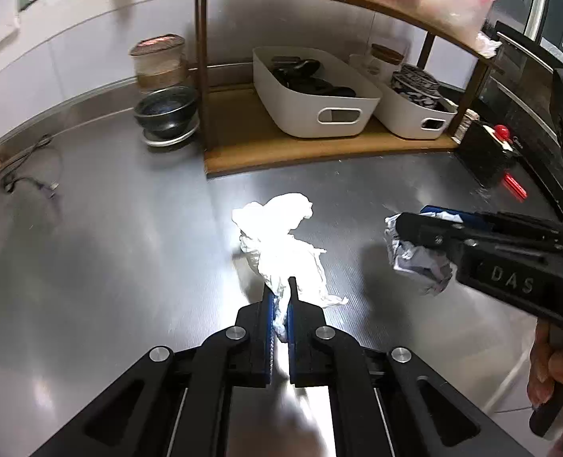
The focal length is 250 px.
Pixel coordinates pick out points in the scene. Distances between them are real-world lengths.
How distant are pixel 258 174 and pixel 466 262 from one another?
0.708 feet

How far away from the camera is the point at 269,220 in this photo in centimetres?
15.0

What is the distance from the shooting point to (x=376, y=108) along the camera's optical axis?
1.099 feet

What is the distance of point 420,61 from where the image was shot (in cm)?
36.8

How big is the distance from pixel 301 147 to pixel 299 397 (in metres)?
0.254

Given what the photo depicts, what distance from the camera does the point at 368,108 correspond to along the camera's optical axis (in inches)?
10.33

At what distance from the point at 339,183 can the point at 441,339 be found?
0.633 feet

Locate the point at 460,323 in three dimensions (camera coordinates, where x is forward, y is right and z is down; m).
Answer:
(0.179, 0.175, 0.094)

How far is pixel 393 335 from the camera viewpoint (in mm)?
172

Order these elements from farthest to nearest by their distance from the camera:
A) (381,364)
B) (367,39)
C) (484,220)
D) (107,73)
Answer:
(367,39) → (107,73) → (484,220) → (381,364)

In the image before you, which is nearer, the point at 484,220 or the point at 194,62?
the point at 484,220

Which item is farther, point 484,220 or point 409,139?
point 409,139

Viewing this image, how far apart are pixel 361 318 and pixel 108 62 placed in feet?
1.624

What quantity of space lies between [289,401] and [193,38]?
1.565 ft

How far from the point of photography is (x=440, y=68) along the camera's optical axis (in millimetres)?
456

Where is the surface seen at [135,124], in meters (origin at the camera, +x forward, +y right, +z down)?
(0.295, -0.218, -0.154)

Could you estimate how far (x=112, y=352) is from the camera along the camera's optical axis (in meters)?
0.137

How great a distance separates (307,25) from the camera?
12.65 inches

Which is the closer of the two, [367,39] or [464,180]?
[464,180]

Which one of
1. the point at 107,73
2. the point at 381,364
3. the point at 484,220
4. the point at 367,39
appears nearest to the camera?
the point at 381,364

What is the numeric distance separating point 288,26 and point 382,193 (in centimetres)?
33.0

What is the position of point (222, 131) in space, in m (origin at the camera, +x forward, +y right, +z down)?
(0.284, -0.073, -0.121)

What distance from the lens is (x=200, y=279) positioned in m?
0.183
